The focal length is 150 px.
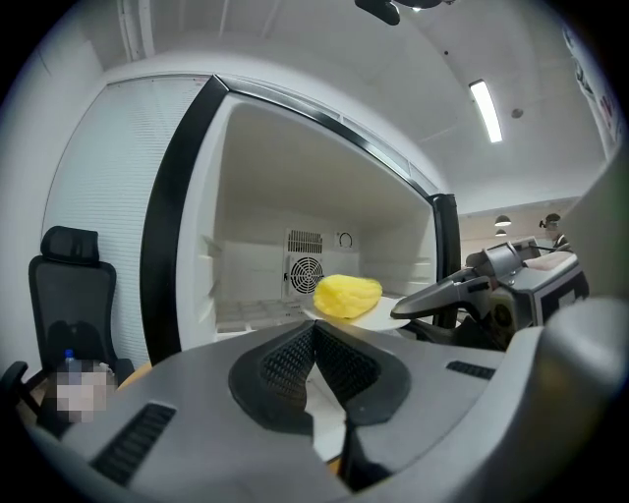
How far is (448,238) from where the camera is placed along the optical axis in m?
0.235

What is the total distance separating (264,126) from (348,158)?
8.9 cm

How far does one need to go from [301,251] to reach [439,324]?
1.081ft

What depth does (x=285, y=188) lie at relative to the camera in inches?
7.94

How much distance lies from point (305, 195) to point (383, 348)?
21.9 centimetres

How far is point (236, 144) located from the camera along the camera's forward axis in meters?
0.108

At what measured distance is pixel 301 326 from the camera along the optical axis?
96 mm

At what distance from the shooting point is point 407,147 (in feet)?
5.246

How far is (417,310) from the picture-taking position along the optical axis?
123mm

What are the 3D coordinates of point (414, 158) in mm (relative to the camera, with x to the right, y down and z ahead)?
(1409, -1280, 1656)

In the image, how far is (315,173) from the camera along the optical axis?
0.551ft

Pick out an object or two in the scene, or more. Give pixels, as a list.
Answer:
- corn (348,297)

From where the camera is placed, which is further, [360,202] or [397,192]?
[360,202]

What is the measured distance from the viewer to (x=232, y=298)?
23.9cm

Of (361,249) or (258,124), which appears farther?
(361,249)

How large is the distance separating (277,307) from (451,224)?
36.3cm

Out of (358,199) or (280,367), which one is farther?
(358,199)

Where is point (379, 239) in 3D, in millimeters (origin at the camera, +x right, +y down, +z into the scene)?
(166, -26, 354)
